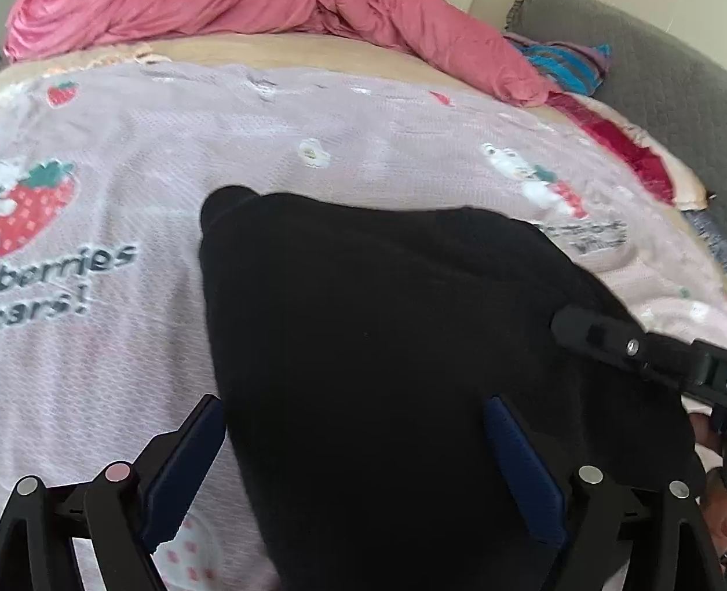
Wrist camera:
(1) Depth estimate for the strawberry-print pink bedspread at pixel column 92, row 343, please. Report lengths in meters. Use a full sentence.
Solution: The camera sees the strawberry-print pink bedspread at pixel column 92, row 343 at a depth of 0.144 metres.
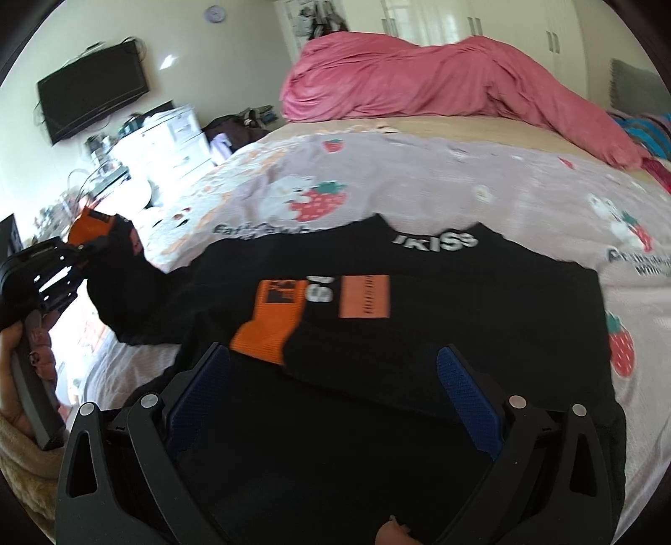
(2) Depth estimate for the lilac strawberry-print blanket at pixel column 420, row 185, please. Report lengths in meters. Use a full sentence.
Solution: The camera sees the lilac strawberry-print blanket at pixel column 420, row 185 at a depth of 0.371 metres.
